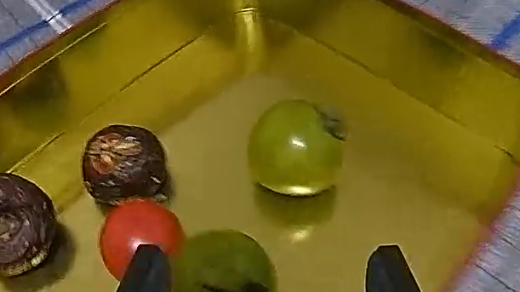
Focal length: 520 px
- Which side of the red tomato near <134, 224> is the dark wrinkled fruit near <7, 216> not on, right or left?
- right
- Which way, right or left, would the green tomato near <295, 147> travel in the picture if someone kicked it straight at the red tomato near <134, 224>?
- left
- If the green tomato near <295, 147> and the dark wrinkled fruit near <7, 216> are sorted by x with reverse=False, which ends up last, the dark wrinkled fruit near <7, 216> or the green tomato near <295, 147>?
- the green tomato
